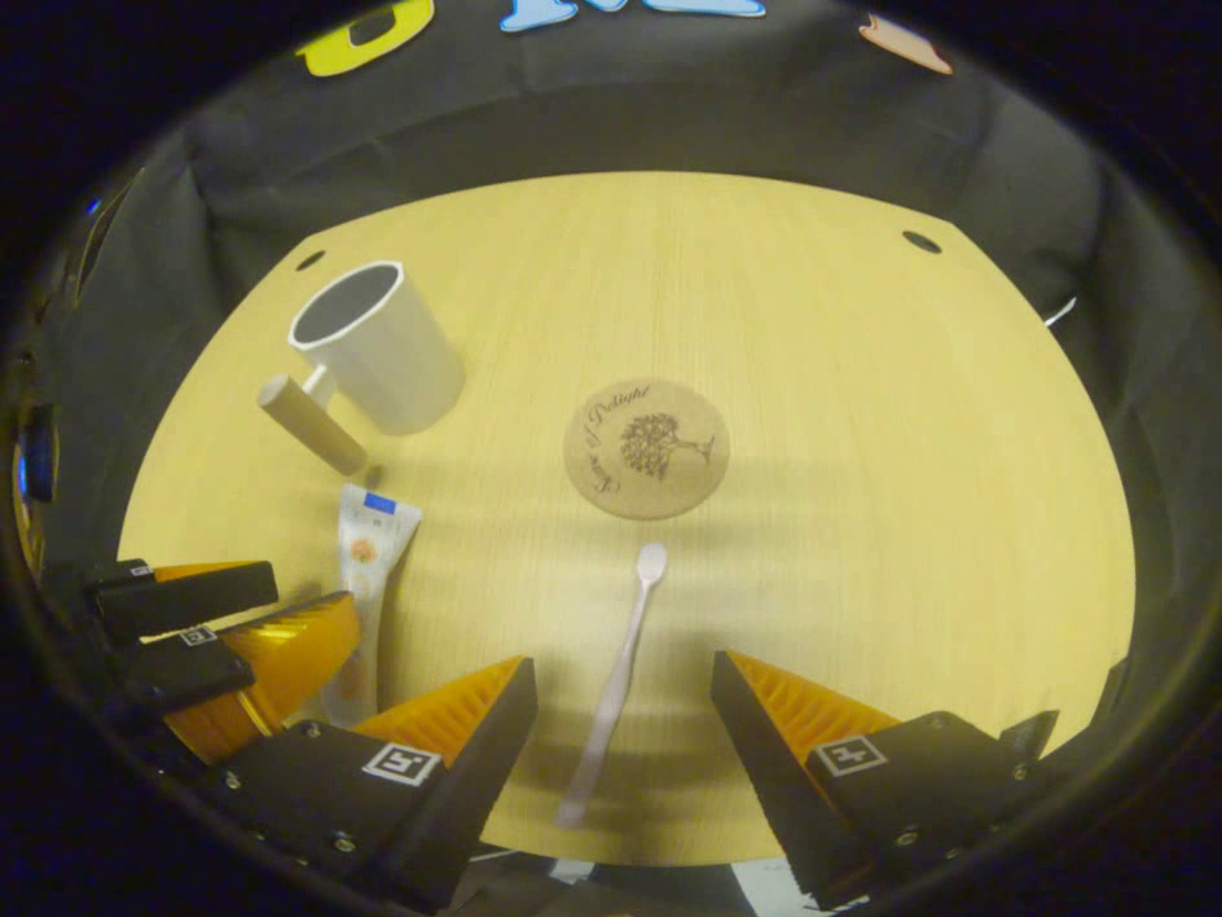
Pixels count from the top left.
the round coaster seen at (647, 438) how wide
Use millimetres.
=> I'd say 80 millimetres.
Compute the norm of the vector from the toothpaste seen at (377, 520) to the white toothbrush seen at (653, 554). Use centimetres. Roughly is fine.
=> Estimated: 13 centimetres.
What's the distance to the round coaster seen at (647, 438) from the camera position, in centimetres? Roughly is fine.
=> 20 centimetres.
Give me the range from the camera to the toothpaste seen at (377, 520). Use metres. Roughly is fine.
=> Roughly 0.18 metres from the viewpoint.
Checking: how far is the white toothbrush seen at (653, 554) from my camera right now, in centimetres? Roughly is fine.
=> Roughly 18 centimetres from the viewpoint.
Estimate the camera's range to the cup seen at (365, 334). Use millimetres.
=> Close to 145 millimetres.
